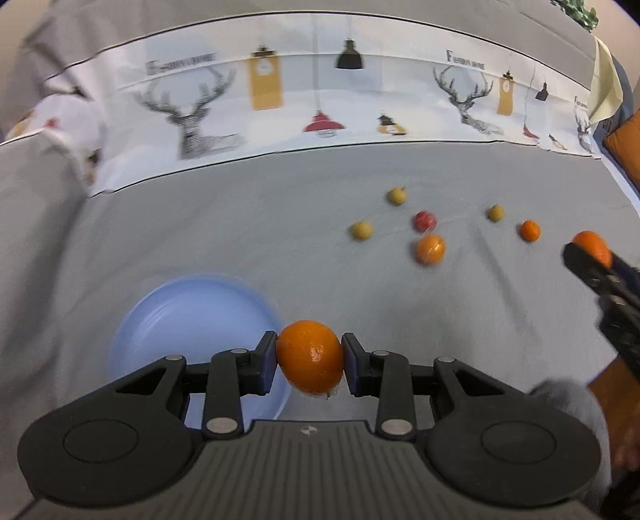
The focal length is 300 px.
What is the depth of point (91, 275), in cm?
33.9
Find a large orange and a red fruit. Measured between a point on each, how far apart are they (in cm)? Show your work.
Large orange: at (430, 251), depth ≈ 35.9 cm
Red fruit: at (425, 221), depth ≈ 39.6 cm
Offset across the image ≈ 4.6 cm
Depth offset = 39.6 - 35.9 = 3.7 cm
Straight-line distance = √(offset across the image² + depth offset²) = √(4.6² + 3.7²) = 5.9 cm
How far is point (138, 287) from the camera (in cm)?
33.2
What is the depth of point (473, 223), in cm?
42.0
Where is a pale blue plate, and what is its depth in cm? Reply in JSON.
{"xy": [194, 317], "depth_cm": 31.6}
